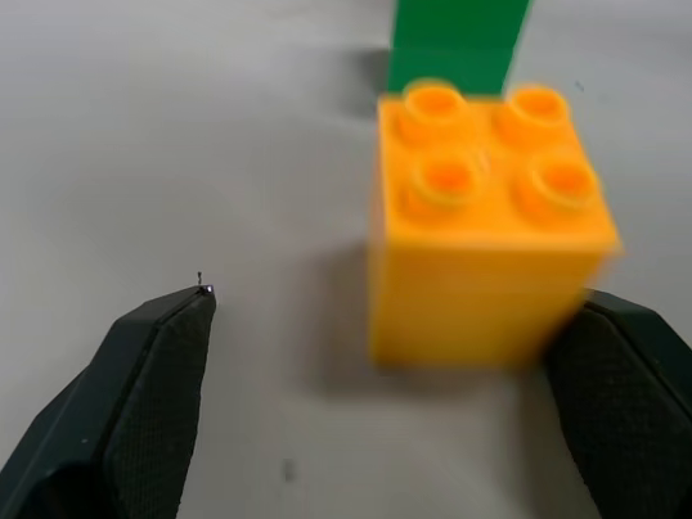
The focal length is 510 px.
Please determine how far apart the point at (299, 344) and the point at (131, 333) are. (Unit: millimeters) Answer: The distance separating the point at (299, 344) and the point at (131, 333) is roughly 35 millimeters.
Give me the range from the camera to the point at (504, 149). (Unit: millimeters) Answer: The distance between the lens and the point at (504, 149) is 84 millimeters.
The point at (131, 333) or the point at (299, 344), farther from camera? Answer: Of the point at (131, 333) and the point at (299, 344), the camera is farther from the point at (299, 344).
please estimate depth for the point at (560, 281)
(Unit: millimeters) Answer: The point at (560, 281) is at a depth of 76 millimeters.
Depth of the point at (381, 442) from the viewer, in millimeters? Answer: The estimated depth of the point at (381, 442) from the camera is 87 millimeters.
